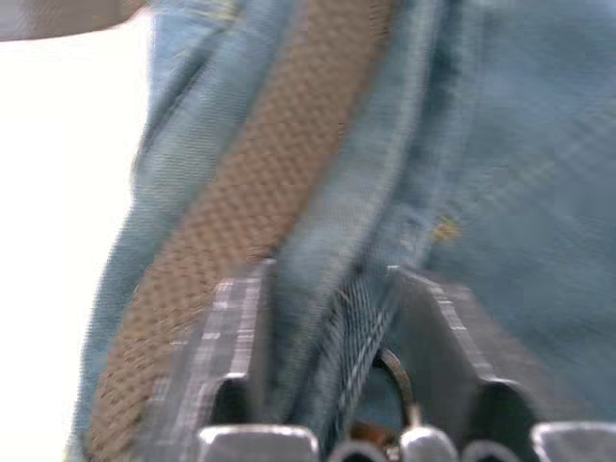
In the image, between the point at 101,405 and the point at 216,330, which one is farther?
the point at 101,405

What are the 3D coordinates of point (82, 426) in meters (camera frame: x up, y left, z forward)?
(-0.046, 0.053, 0.087)

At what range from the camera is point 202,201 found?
0.11 meters

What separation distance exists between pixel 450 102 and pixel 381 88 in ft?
0.08

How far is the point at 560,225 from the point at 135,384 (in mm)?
127

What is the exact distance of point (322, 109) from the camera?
4.70 inches

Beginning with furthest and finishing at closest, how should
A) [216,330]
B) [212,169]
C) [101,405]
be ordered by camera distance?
[212,169]
[101,405]
[216,330]

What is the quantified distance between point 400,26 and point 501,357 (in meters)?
0.12

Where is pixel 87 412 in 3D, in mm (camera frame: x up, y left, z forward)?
(-43, 53, 89)

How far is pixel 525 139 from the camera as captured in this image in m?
0.12

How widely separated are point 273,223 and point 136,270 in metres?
0.04

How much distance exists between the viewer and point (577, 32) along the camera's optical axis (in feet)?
0.42

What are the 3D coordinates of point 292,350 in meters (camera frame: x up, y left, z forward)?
(-0.030, 0.004, 0.093)

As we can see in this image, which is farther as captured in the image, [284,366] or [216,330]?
[284,366]

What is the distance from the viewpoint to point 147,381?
0.273ft

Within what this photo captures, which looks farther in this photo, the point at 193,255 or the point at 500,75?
the point at 500,75

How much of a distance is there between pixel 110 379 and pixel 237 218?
0.05 m

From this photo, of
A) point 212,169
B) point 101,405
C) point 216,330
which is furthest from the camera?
point 212,169

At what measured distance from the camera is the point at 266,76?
12.0 cm

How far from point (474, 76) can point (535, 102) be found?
2.2 cm

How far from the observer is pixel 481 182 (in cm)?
12.2

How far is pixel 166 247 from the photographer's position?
107 mm

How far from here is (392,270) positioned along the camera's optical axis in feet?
0.35
